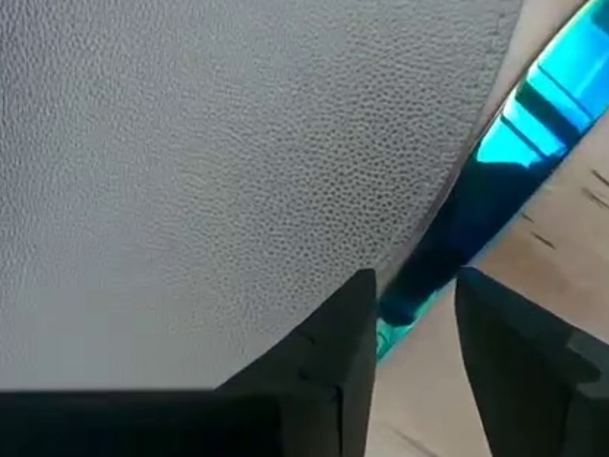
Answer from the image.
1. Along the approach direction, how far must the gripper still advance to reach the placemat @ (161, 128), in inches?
1.0
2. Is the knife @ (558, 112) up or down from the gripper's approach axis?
up
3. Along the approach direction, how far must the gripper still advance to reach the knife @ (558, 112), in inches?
0.6
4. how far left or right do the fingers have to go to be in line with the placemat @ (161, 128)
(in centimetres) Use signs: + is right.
-6.4
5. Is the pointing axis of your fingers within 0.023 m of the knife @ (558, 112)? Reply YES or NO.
NO
